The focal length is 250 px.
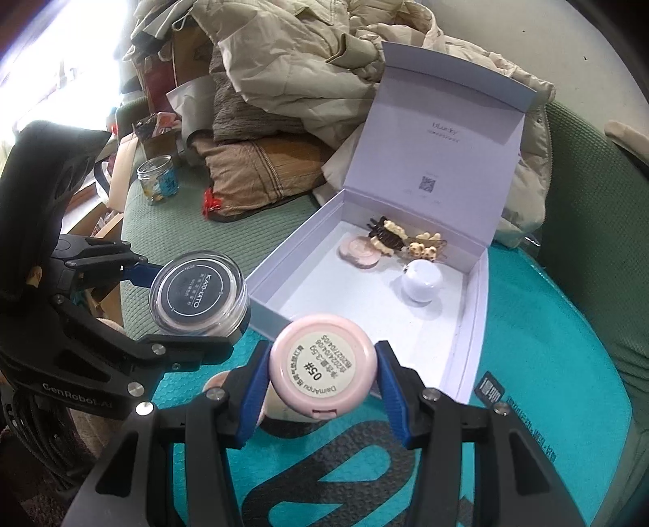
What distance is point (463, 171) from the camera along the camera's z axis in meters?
0.261

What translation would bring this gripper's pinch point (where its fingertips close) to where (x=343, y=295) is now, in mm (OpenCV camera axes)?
(23, -19, 150)

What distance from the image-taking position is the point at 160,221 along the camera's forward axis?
0.367 metres

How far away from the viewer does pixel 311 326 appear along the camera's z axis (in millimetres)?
105

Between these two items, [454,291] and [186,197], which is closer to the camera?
[454,291]

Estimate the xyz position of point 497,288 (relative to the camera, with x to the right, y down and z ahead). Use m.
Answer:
(0.260, 0.011, 0.303)

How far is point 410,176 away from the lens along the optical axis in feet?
0.958

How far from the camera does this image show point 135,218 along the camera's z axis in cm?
37.7

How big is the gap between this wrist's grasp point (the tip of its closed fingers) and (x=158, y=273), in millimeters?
119

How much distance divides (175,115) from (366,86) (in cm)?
44.2

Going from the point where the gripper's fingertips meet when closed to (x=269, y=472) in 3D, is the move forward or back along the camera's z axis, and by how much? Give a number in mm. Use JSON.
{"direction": "forward", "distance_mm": 32}

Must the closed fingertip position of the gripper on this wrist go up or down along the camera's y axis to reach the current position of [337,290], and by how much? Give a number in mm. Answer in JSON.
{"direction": "up", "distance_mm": 26}

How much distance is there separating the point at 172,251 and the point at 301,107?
288 mm

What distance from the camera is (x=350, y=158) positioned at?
332 millimetres

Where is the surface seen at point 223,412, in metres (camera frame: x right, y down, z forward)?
(-0.031, 0.042, 0.067)

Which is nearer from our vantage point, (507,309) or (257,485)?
(257,485)

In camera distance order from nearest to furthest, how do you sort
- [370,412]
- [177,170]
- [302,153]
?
1. [370,412]
2. [302,153]
3. [177,170]

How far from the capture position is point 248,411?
7.3 centimetres

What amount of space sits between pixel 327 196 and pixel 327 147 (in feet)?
0.343

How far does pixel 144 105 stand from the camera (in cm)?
48.5

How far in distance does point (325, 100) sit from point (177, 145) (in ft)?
1.259

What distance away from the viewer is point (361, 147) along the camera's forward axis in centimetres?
30.9

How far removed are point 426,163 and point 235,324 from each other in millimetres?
294

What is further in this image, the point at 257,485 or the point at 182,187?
the point at 182,187

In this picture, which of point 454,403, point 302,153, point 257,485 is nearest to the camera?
point 454,403

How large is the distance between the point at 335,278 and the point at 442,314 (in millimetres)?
136

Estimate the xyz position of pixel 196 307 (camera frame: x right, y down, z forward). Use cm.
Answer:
(-7.3, 1.5, 13.2)
